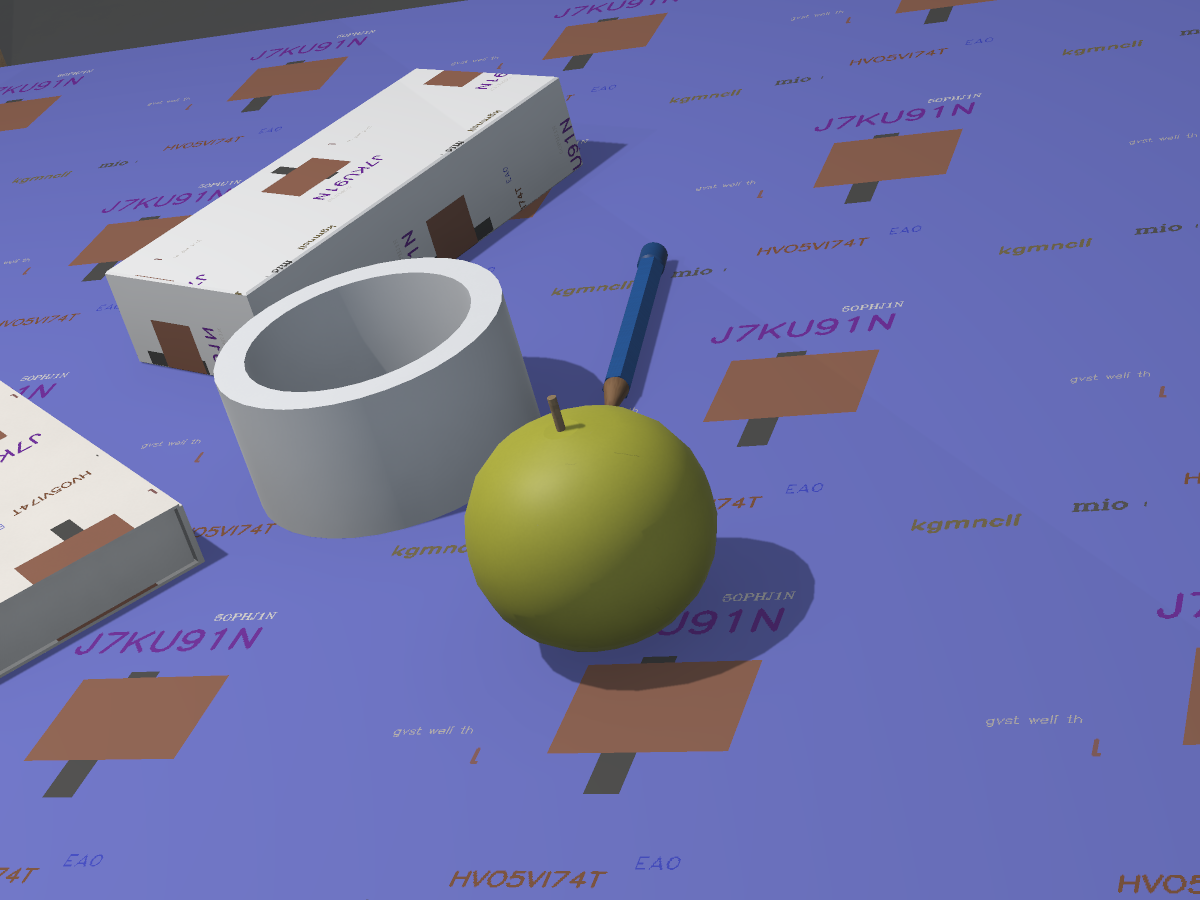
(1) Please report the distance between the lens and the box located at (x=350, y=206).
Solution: approx. 882 mm
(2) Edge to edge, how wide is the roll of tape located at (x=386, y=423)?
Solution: approx. 94 mm
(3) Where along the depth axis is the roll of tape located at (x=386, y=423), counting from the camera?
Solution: approx. 731 mm
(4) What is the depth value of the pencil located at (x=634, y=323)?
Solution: approx. 809 mm
